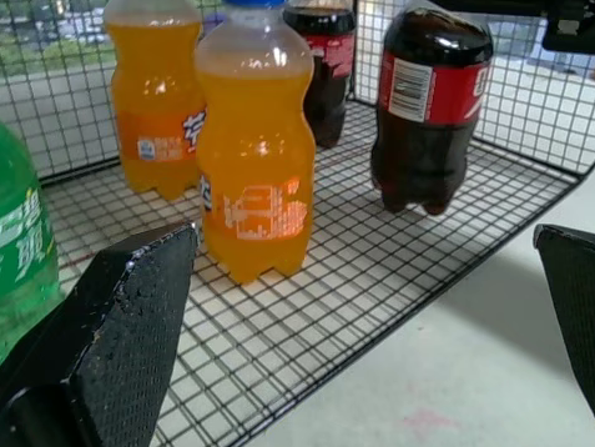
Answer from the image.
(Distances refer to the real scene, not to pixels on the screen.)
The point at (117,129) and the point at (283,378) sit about 20.2 centimeters from each other.
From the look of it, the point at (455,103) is 26.8 centimeters from the camera.
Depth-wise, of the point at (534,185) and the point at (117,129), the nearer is the point at (117,129).
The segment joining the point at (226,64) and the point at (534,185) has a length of 27.2 centimeters.
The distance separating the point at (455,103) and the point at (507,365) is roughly 14.1 centimeters.
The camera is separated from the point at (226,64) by 23.0 centimeters.
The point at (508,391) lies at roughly 22.3 centimeters from the camera.
